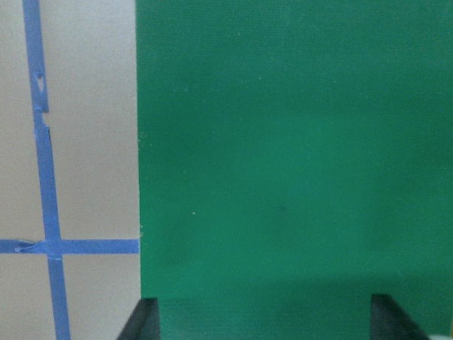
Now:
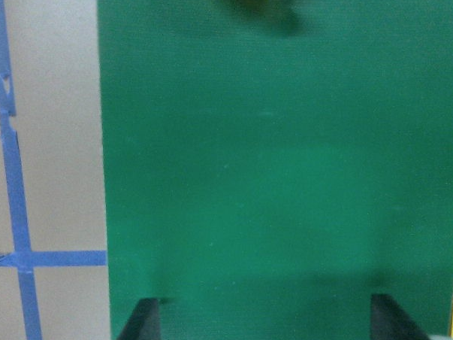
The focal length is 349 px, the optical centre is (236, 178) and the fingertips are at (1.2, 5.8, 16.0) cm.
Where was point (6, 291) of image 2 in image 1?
[36, 276]
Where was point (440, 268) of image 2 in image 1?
[444, 266]
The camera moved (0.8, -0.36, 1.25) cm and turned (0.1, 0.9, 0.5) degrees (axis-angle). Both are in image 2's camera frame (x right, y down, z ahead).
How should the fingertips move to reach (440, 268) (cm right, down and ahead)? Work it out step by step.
Same point in image 1: (444, 266)
Lens distortion: small
With the camera's turn undone = (444, 266) rotated by (-0.1, -0.9, -0.5) degrees = (437, 264)
Disparity in y = 264 - 268 = -4 px, too small to triangulate
Depth by eye ≈ 14.9 cm
Right of the camera = (x - centre x) · depth / focal length = (440 - 236) · 14.9 / 349 = 8.7 cm
Down from the camera = (y - centre y) · depth / focal length = (268 - 178) · 14.9 / 349 = 3.8 cm
Offset = (right, down, depth) - fingertips = (8.7, 3.8, 14.9) - (1.2, 5.8, 16.0) = (7.5, -2.0, -1.1) cm
Between the fingers? no
